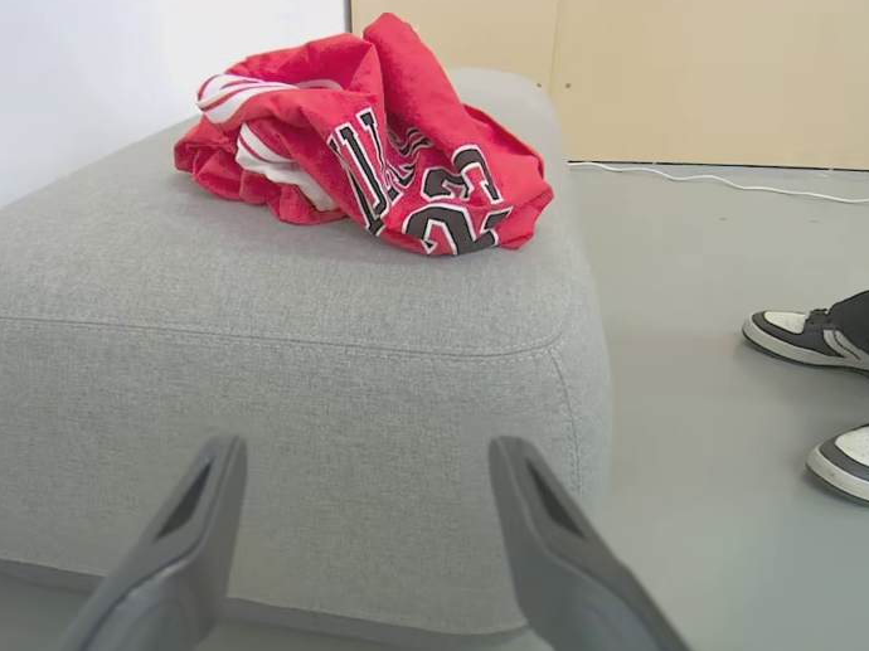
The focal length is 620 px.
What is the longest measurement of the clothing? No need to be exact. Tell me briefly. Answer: Somewhere around 24 cm.
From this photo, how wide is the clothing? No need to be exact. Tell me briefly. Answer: I'd say 14 cm.
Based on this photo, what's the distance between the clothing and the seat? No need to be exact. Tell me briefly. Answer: Close to 16 cm.
